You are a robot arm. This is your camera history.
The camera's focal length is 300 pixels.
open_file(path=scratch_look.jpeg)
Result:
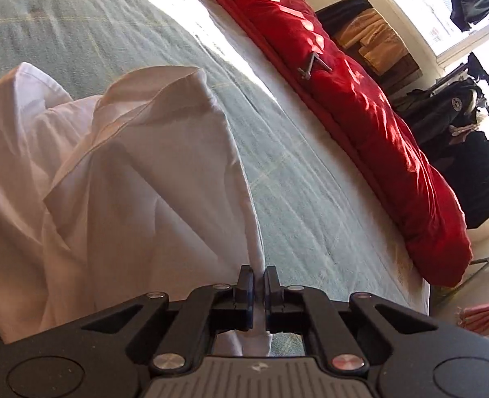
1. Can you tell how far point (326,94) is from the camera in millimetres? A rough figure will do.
About 722 mm from the camera.
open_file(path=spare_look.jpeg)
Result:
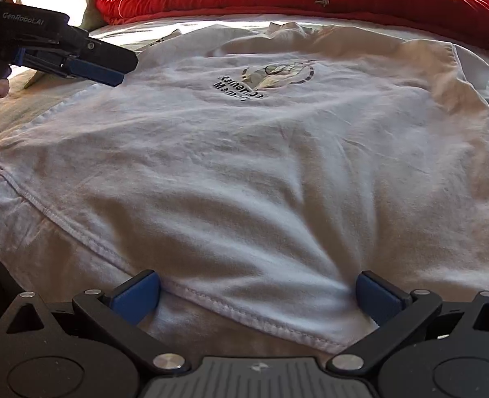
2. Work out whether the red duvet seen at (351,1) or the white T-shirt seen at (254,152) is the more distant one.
It would be the red duvet.
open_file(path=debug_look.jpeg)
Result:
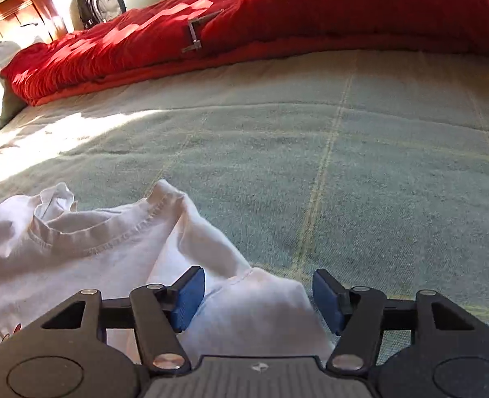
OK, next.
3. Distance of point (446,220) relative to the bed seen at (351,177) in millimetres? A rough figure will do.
The distance is about 78 mm.
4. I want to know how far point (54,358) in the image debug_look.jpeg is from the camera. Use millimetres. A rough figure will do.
Its depth is about 49 mm.
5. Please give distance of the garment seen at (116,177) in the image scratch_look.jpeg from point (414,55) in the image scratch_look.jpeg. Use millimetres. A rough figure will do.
The distance is about 2452 mm.
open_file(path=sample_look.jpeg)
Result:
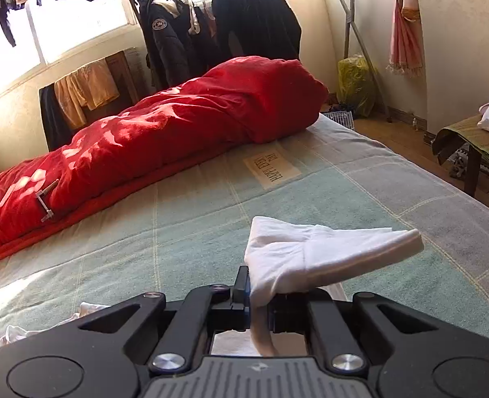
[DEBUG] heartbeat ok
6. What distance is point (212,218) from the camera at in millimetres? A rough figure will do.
Looks like 504 mm.
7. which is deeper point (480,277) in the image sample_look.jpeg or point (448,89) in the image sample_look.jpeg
The farther one is point (448,89) in the image sample_look.jpeg.
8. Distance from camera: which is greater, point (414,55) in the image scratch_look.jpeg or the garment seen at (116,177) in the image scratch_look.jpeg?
Point (414,55) in the image scratch_look.jpeg is the more distant one.
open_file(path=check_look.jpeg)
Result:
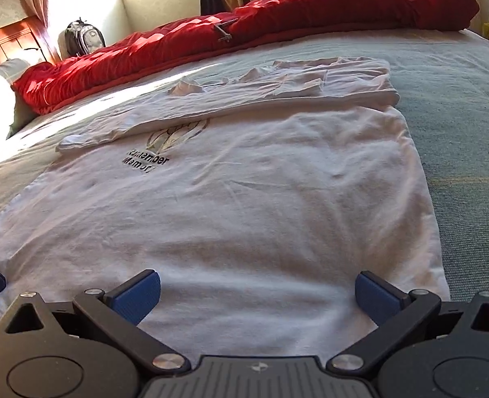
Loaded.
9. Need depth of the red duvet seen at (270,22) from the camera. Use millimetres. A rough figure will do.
Around 730 mm.
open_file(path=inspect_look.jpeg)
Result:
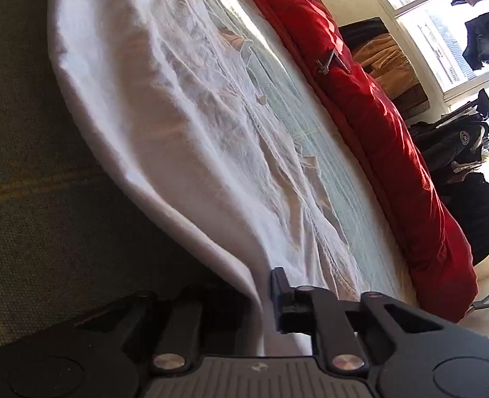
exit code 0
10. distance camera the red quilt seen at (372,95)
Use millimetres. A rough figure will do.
628 mm from the camera.
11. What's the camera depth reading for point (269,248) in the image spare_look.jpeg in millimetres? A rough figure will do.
147 mm or so.
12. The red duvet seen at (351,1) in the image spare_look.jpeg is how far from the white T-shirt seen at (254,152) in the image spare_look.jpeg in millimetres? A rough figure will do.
Straight line: 741 mm.
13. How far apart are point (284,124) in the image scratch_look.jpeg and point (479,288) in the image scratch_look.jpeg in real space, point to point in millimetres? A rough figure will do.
roughly 2182 mm
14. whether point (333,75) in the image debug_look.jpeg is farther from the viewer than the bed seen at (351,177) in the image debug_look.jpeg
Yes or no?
yes
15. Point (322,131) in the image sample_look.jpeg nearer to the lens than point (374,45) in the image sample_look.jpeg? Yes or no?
yes
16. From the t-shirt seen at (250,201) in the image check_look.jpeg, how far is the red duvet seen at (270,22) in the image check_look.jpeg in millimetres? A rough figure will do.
The distance is about 722 mm.
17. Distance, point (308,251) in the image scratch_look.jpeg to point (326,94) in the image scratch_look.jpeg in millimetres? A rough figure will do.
About 475 mm.
